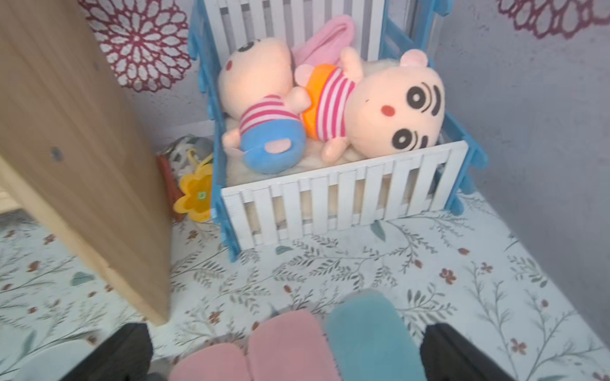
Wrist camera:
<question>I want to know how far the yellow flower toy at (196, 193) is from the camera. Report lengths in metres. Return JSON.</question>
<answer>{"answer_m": 0.388}</answer>
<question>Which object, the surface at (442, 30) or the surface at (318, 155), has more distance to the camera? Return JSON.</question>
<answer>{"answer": "surface at (442, 30)"}</answer>
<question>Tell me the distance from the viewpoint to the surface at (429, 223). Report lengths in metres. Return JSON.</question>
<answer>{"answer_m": 0.391}</answer>
